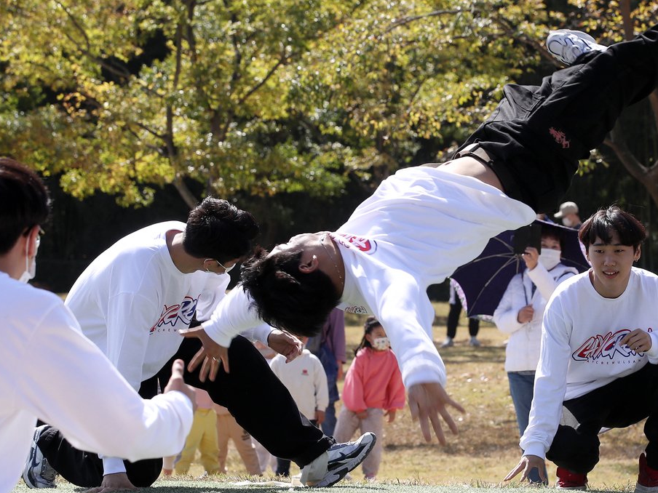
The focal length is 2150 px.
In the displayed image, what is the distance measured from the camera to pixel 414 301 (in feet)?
22.6

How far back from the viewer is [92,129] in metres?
33.8

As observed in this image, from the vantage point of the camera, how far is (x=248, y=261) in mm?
8593

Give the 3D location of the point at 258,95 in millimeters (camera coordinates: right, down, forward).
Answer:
(-1057, -2250, 32146)

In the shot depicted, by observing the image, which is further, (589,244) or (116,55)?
(116,55)

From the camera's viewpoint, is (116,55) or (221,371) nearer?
(221,371)

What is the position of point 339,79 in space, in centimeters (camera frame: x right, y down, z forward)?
(13, -210, 2707)

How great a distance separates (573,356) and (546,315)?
24 cm

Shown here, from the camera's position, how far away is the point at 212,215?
9350 mm

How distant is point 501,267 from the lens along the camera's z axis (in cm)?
1517

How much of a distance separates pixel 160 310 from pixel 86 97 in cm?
2707

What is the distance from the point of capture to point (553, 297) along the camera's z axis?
10.5m

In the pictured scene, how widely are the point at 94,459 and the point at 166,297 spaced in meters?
0.86

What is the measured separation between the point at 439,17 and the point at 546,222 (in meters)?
13.3

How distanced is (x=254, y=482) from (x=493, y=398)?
13843 millimetres

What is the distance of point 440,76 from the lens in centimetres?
3228

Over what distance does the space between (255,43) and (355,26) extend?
16.5 ft

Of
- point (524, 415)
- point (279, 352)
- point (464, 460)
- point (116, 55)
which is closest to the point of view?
point (279, 352)

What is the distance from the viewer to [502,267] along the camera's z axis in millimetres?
15171

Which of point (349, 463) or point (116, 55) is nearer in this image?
point (349, 463)

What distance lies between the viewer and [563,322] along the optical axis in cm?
1027

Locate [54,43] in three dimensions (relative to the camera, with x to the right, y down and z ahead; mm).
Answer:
(-4232, -3132, 33438)

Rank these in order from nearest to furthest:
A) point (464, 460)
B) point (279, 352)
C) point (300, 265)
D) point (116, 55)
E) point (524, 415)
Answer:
point (300, 265) < point (279, 352) < point (524, 415) < point (464, 460) < point (116, 55)
